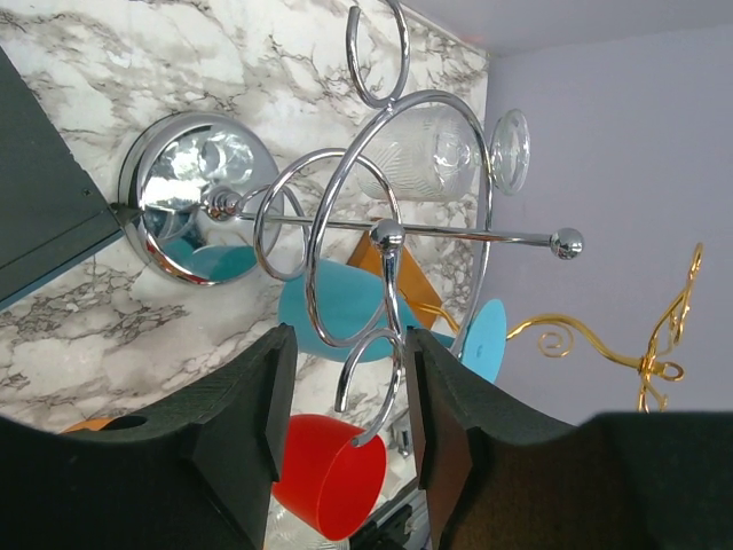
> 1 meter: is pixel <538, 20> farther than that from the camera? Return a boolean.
False
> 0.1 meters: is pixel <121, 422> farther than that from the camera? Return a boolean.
False
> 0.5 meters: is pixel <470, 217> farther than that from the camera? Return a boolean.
True
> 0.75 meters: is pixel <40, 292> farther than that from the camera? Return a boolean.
False
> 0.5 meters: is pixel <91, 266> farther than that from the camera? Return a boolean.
False
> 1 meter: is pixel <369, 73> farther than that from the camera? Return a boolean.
False
